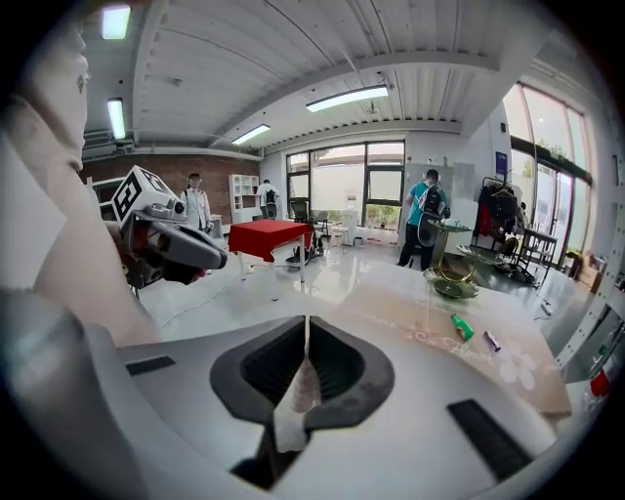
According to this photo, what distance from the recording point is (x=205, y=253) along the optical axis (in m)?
0.157

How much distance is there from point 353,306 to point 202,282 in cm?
225.8

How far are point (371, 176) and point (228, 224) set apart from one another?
4.472 m

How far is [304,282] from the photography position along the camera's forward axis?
1988mm

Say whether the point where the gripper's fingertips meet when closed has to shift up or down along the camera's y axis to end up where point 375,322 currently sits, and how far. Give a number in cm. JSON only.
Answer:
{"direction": "down", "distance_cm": 16.0}

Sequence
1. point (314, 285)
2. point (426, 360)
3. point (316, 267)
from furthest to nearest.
point (316, 267) > point (314, 285) > point (426, 360)

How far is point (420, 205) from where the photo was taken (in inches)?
69.75

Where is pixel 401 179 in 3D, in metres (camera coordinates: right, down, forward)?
(2.173, -1.588, 2.966)

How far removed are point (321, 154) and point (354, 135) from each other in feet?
3.754

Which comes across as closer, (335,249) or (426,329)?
(426,329)

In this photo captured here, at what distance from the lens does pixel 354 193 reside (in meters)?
3.191

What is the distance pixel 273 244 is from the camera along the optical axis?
4.506ft

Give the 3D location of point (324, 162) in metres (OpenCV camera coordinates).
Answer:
(0.450, -2.442, 3.938)

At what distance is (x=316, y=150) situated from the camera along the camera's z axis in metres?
3.956

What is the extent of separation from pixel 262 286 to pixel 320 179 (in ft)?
11.618

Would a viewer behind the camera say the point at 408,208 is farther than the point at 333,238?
No

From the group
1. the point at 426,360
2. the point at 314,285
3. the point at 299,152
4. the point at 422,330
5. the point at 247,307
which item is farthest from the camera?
the point at 299,152

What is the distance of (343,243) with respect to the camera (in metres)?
3.542

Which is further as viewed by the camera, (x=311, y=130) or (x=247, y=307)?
(x=311, y=130)

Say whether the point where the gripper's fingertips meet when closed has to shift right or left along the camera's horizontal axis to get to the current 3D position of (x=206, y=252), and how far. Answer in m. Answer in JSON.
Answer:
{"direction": "left", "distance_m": 0.116}

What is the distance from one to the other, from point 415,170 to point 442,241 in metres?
1.434

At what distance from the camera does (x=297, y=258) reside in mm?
2569

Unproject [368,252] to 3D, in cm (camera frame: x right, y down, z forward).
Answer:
(127.8, 12.0, 305.1)

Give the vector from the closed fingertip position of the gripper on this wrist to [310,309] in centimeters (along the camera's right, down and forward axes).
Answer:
(1.6, 60.1, 137.9)

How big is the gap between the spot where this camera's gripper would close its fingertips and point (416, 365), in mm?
340

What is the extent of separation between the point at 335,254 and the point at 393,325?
2628 mm

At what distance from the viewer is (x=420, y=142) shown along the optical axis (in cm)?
227.4
